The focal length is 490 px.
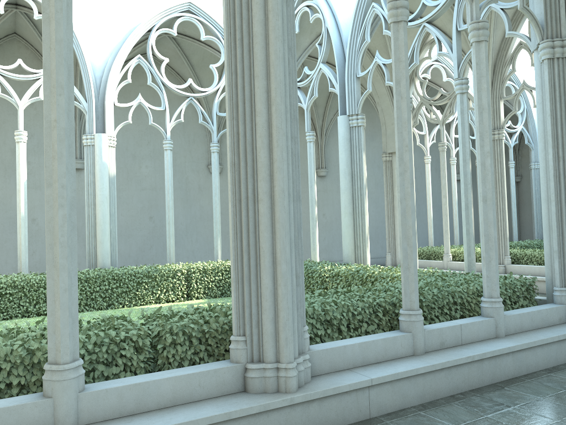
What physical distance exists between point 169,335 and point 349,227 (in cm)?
670

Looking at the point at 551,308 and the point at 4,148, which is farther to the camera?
the point at 4,148

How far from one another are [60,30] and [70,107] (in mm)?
539

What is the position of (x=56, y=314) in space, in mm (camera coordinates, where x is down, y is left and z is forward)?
(707, 1581, 3416)

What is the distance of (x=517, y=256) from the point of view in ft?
42.1

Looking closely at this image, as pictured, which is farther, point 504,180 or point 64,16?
point 504,180

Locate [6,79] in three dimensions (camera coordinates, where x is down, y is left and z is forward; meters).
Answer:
(-3.93, 8.18, 14.50)

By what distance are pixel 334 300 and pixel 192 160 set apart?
509 inches

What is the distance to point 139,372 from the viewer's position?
4.03 meters

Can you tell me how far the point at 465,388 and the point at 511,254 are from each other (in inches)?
359

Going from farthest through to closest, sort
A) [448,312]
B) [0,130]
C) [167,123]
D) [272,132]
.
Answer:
[0,130]
[167,123]
[448,312]
[272,132]

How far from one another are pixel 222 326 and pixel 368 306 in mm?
1639

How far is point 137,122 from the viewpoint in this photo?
643 inches

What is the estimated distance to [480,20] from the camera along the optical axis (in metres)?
5.77

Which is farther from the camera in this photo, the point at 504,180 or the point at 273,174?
the point at 504,180

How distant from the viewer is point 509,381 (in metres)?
5.17

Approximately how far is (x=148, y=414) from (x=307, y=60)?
15.2m

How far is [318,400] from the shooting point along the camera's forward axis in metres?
4.05

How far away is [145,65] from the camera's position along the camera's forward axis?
1235 cm

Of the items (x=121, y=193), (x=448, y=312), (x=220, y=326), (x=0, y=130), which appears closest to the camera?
(x=220, y=326)

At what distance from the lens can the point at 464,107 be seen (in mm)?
8053

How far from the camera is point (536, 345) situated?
5435 mm

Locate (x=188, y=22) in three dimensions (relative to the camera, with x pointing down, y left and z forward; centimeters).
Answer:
(-542, 271, 1399)
